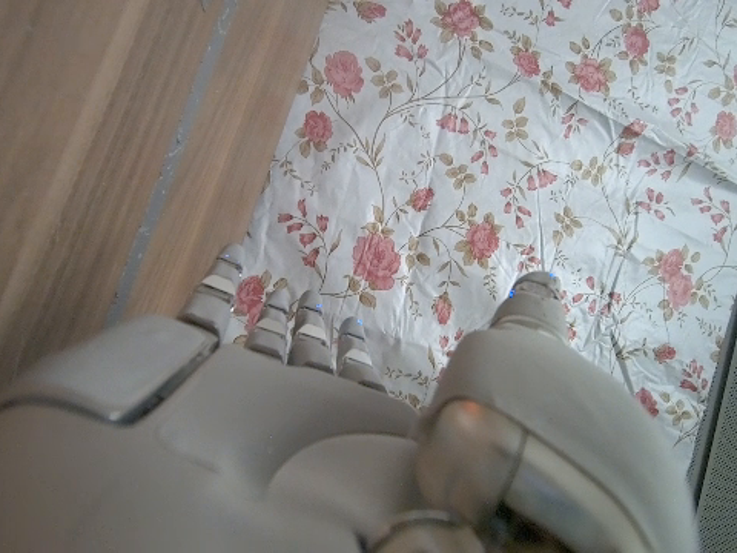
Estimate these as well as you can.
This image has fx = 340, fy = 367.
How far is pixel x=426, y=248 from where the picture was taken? It's about 56 centimetres away.
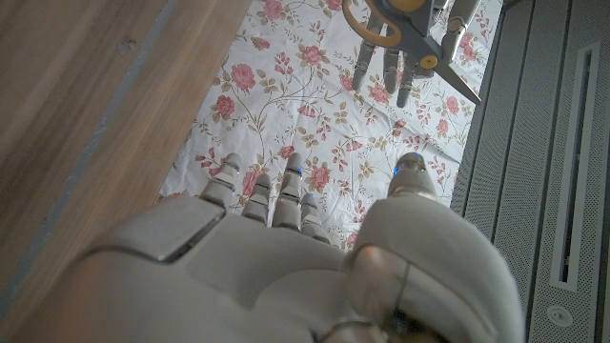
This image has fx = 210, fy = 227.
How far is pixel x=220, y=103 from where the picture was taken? It's about 55 centimetres away.
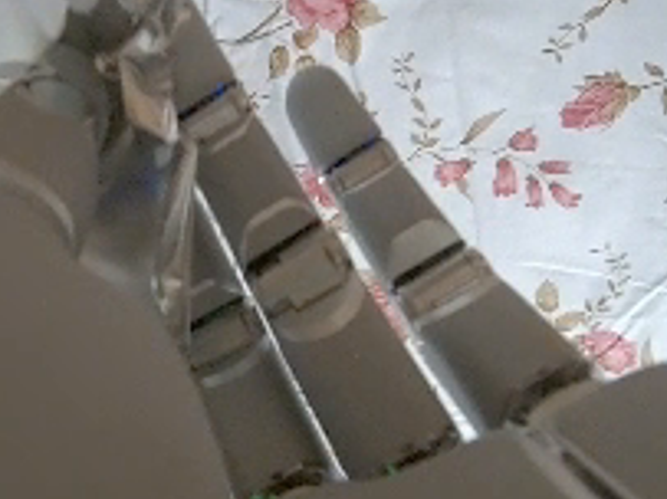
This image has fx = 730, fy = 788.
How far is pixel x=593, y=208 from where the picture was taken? It's about 59 centimetres away.
